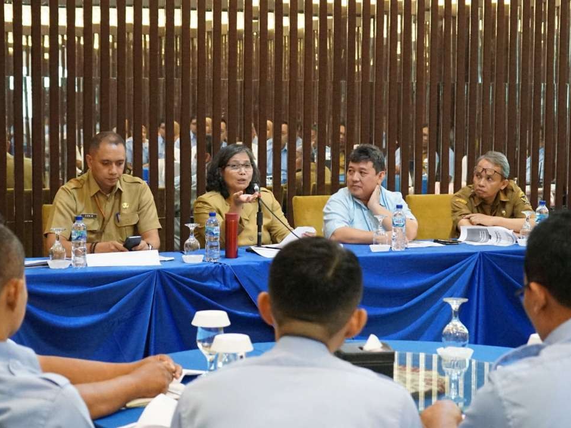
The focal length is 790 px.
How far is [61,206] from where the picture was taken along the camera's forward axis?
4121 millimetres

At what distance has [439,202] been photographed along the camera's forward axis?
5190 mm

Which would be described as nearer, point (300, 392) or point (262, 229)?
point (300, 392)

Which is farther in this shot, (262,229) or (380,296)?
(262,229)

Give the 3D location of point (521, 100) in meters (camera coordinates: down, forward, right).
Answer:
(-0.89, 6.22, 1.85)

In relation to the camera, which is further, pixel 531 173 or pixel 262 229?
pixel 531 173

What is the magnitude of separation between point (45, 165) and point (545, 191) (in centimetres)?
390

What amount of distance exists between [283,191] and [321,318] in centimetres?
450

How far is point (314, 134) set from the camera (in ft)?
19.2

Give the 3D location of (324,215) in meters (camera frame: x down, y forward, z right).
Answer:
(0.01, 4.58, 0.23)

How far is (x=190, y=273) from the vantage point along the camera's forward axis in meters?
3.48

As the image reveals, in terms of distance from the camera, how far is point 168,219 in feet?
18.3

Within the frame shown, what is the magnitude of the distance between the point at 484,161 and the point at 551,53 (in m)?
1.97

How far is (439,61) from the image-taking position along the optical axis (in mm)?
6052

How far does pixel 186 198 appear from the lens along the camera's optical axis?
5.57 metres

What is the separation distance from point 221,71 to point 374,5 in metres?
1.31

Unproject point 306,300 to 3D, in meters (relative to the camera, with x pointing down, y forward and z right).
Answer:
(0.15, 1.36, 0.04)

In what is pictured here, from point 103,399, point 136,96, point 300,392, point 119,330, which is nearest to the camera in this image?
point 300,392

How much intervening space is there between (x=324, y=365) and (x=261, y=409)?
0.13m

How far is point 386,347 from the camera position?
2106 mm

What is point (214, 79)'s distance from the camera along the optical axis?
5582 millimetres

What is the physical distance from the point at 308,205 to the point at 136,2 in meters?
1.87

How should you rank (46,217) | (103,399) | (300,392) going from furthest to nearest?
(46,217)
(103,399)
(300,392)
